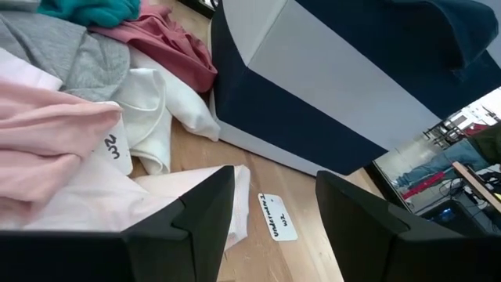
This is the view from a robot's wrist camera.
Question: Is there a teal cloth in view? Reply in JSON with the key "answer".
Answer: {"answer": "yes"}

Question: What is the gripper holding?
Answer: Nothing, it looks empty.

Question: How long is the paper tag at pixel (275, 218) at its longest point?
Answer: 5.0 centimetres

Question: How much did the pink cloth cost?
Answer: I can't tell the pink cloth's price from a photo.

